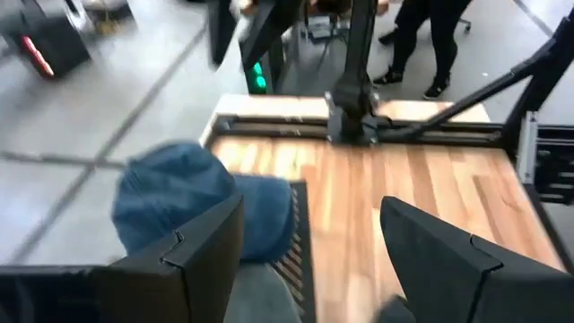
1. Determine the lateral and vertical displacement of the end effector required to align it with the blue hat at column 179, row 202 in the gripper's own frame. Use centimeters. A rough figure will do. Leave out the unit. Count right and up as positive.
[-14, -11]
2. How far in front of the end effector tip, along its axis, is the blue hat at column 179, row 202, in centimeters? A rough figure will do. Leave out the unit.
22
